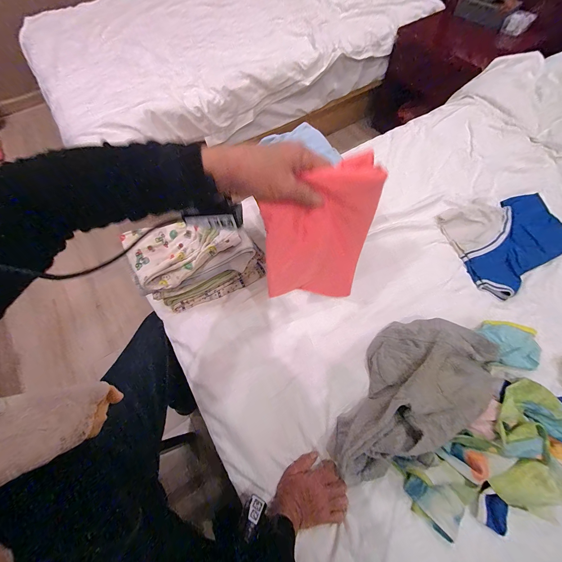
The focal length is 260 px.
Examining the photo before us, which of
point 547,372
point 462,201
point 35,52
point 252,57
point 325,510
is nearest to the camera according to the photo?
point 325,510

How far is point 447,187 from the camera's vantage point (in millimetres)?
813

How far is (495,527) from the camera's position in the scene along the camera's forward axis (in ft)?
1.471

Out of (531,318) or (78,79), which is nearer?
(531,318)

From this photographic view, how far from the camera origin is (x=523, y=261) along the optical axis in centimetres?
69.6

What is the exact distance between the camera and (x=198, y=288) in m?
0.636

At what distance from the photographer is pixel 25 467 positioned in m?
0.203

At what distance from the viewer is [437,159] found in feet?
2.890

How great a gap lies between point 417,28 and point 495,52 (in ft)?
1.359

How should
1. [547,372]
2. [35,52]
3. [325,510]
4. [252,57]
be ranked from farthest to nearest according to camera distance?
[35,52] > [252,57] > [547,372] > [325,510]

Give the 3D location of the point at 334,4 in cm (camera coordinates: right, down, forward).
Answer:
(30.1, -154.1, 143.6)

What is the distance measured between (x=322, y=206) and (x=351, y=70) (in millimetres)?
1515

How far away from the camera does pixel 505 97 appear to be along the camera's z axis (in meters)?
1.001

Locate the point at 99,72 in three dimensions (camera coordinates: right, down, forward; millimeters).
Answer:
(-830, -957, 1180)

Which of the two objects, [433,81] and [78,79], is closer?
[78,79]

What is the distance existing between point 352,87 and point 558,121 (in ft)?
3.185

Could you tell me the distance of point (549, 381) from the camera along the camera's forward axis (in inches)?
22.18

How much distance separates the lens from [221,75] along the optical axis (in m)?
1.113

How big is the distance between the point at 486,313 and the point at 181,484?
1046 millimetres

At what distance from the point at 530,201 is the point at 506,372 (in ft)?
1.746

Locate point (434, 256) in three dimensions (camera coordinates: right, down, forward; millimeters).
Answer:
(424, -67, 711)

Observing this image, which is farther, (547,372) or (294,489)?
(547,372)

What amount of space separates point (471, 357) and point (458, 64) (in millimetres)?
1707
